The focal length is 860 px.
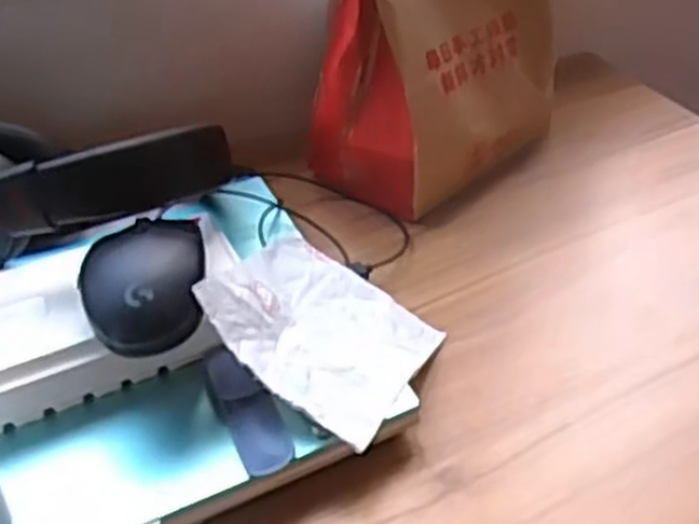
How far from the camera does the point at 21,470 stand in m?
0.455

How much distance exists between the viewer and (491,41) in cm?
63.1

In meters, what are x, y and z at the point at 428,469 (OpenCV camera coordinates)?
(0.042, 0.107, 0.453)

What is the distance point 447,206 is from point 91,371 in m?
0.283

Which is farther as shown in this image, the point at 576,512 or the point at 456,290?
the point at 456,290

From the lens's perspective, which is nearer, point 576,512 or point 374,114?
point 576,512

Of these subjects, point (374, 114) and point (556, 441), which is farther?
point (374, 114)

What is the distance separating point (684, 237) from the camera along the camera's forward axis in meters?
0.589

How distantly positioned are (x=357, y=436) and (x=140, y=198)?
195mm

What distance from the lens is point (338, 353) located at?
1.555 ft

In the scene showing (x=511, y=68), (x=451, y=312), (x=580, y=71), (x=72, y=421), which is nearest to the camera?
(x=72, y=421)

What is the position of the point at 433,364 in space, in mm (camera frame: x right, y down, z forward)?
(50, 60, 509)

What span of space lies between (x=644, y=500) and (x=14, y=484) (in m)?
0.307

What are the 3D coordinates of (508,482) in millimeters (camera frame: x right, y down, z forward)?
(82, 112, 443)

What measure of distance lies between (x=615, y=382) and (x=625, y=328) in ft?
0.161

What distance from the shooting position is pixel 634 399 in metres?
0.478

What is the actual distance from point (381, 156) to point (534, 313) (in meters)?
0.156

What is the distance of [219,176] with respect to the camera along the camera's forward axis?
22.29 inches

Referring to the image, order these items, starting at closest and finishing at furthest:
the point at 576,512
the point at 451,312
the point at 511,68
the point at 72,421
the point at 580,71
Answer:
the point at 576,512 → the point at 72,421 → the point at 451,312 → the point at 511,68 → the point at 580,71

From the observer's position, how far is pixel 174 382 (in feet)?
1.594

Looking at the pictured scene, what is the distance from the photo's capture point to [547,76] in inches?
26.28

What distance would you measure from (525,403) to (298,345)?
0.429ft

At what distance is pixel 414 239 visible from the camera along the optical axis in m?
0.605
